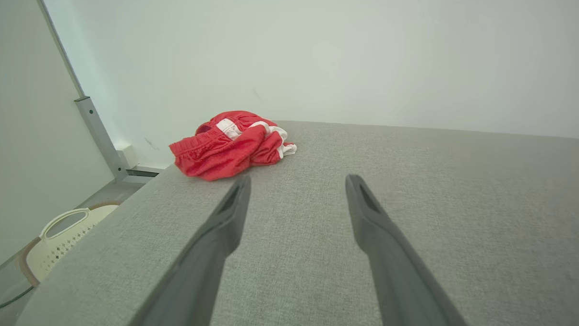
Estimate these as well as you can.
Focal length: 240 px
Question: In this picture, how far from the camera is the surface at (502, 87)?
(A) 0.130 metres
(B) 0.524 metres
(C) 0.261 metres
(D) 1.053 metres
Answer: (B) 0.524 metres

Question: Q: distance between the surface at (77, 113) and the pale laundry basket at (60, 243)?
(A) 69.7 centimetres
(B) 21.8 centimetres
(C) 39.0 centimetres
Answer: (C) 39.0 centimetres

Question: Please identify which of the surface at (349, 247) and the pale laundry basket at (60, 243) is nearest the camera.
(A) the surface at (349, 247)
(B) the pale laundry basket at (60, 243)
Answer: (A) the surface at (349, 247)

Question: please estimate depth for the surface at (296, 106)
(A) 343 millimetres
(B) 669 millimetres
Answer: (B) 669 millimetres

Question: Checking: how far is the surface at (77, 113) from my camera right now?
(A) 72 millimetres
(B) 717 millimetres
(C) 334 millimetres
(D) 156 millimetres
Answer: (B) 717 millimetres

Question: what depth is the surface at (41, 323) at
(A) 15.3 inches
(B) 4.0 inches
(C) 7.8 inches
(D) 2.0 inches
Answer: (C) 7.8 inches

